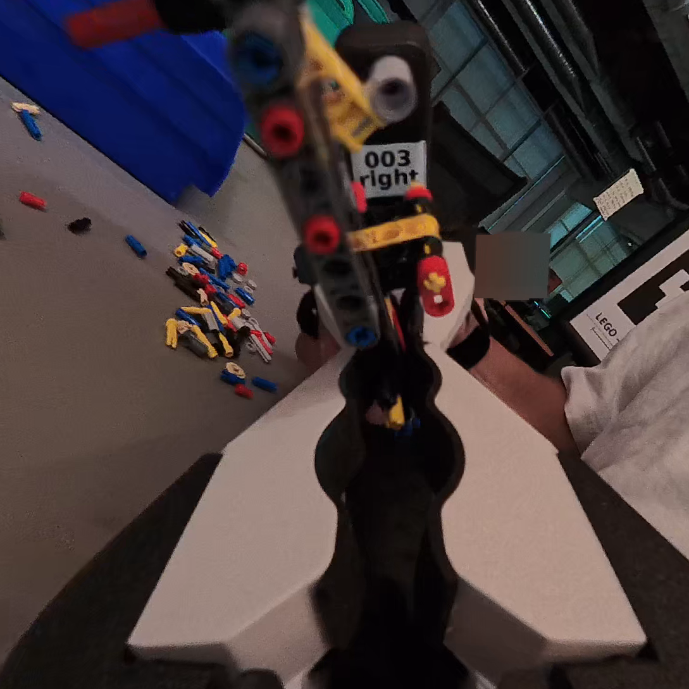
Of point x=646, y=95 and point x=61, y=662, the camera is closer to point x=61, y=662.
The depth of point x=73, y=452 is 19 cm.
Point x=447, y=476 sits 10 cm from the camera.
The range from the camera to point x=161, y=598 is 7 cm.
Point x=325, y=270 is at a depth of 10 cm.
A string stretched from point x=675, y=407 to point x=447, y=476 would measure 28 cm.
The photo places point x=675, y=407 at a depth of 30 cm.
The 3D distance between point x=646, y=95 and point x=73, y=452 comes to 615 cm.
